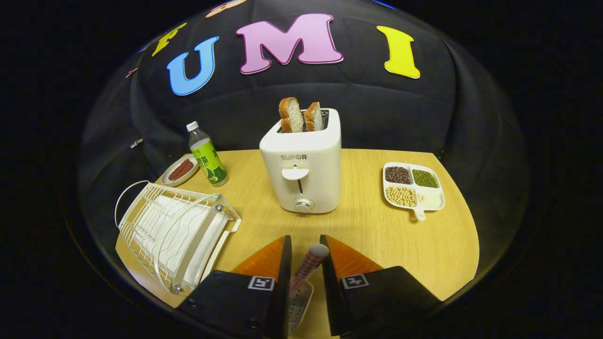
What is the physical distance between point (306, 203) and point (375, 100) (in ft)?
1.534

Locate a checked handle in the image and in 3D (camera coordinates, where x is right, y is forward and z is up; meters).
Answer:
(307,267), at (0.001, 0.104, -0.085)

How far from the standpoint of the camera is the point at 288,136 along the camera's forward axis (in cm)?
22.1

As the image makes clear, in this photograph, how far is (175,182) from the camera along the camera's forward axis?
0.397 metres

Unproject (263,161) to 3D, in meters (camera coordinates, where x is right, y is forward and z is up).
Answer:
(-0.136, 0.475, 0.053)

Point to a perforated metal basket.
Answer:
(300,306)

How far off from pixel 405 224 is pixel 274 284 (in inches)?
10.68

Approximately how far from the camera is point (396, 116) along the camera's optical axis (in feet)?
1.537

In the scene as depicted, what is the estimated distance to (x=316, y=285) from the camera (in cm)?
17.5

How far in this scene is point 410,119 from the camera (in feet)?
1.533

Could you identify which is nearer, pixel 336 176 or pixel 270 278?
pixel 270 278

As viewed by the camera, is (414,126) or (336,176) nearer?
(336,176)

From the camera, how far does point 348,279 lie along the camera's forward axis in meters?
0.065

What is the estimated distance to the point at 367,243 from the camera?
22.5cm

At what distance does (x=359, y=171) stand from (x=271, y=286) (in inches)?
14.20

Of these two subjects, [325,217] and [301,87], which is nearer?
[325,217]

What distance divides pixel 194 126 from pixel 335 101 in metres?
0.438

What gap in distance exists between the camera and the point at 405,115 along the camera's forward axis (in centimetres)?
45.8

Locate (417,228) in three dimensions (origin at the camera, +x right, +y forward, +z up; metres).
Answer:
(0.213, 0.221, -0.116)
